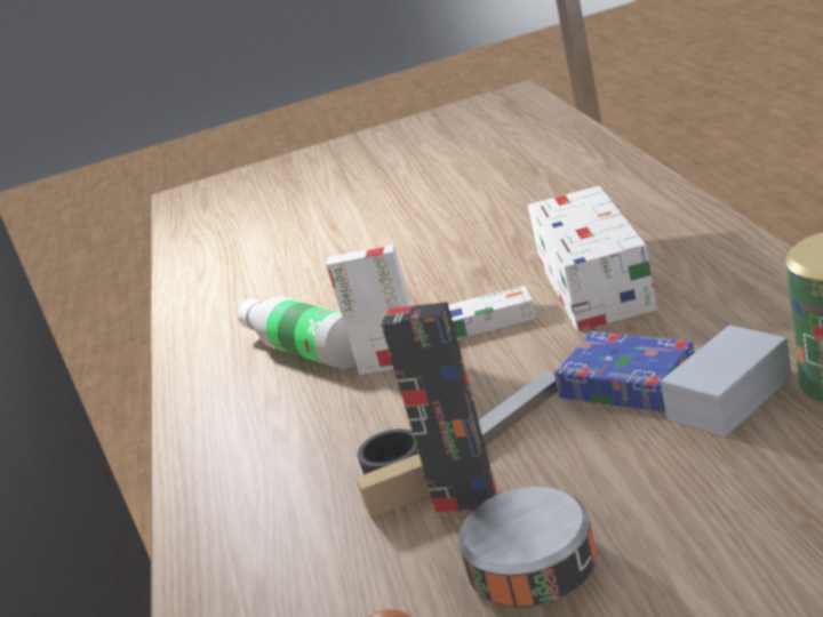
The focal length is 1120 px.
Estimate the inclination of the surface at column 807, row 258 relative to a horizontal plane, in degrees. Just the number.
0

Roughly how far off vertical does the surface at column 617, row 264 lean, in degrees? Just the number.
0

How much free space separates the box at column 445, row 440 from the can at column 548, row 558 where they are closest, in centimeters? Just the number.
3

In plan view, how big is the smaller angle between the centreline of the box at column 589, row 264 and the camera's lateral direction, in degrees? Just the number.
84

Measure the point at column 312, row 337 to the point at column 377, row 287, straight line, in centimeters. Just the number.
9

